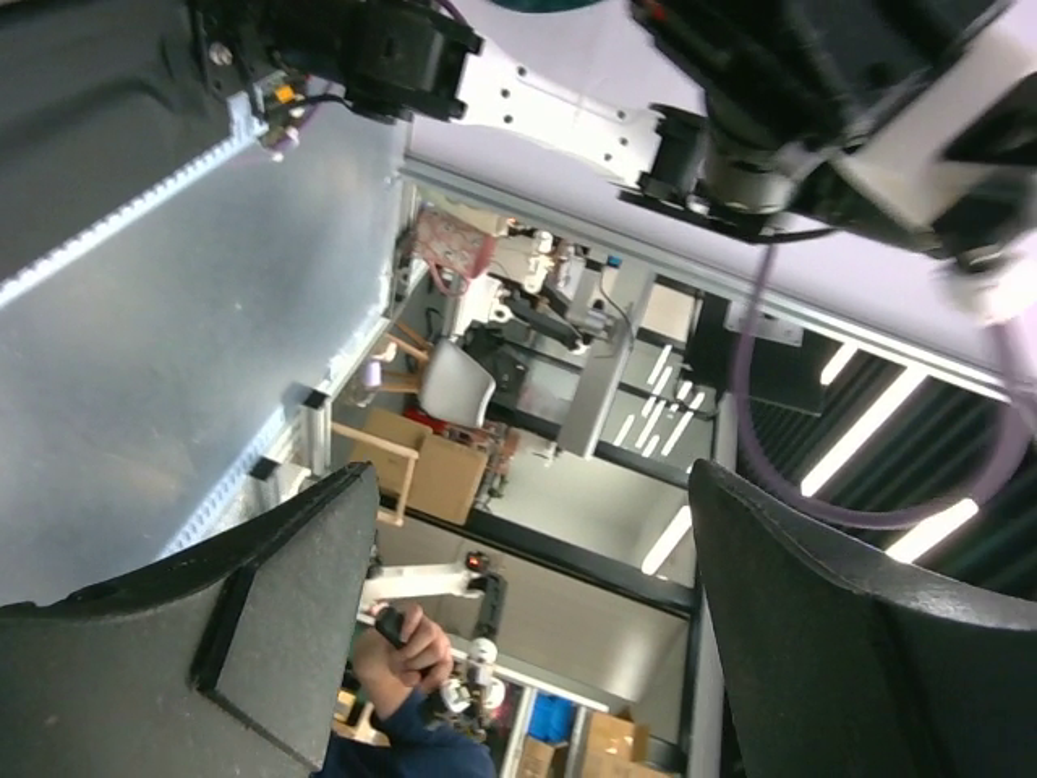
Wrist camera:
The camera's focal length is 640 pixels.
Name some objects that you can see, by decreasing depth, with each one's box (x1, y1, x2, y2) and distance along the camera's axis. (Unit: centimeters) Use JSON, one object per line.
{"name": "cardboard box", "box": [350, 408, 433, 496], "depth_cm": 423.3}
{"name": "cardboard box", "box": [408, 436, 488, 525], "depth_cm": 419.6}
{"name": "white chair", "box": [381, 323, 496, 430], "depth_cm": 383.2}
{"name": "fluorescent ceiling light", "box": [800, 368, 927, 496], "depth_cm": 360.1}
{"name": "cardboard box", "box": [587, 712, 650, 763], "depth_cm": 350.0}

